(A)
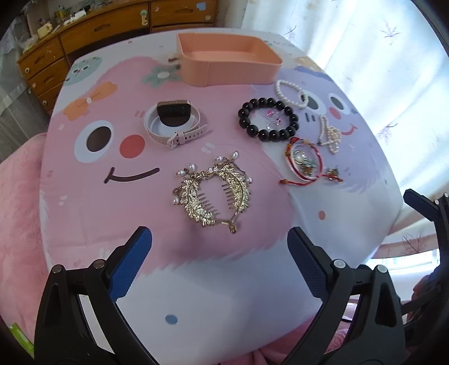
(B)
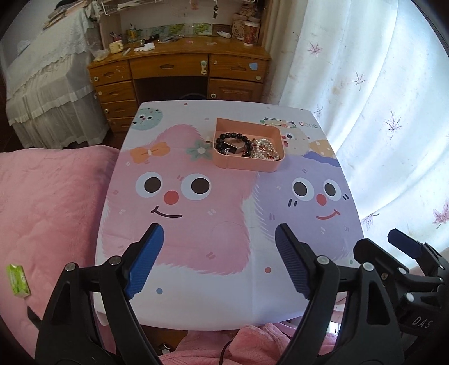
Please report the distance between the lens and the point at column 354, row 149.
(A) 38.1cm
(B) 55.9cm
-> (A)
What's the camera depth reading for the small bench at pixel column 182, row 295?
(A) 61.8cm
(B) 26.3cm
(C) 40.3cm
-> (B)
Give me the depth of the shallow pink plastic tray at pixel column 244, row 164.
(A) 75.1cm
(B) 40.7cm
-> (B)
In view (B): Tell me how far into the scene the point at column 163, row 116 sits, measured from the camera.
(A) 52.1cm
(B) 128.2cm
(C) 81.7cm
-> (A)
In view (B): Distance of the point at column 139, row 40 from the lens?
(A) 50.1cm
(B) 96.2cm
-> (B)
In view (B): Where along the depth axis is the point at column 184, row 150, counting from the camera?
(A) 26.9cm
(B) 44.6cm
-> (B)
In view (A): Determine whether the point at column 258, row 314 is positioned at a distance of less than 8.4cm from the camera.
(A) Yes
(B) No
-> (B)
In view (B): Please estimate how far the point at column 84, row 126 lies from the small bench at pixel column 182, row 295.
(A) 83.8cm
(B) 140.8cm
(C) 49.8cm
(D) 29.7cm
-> (B)
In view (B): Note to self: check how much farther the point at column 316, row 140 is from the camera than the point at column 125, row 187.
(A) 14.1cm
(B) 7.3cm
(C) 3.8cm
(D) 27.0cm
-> (A)
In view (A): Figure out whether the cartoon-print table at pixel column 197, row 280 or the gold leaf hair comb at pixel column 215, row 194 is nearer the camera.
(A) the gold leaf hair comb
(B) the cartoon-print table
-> (B)
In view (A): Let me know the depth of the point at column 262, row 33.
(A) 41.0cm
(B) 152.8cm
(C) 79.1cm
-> (A)
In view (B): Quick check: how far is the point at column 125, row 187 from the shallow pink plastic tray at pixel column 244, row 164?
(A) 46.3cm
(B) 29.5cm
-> (B)
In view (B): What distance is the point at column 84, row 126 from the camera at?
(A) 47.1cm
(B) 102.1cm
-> (B)
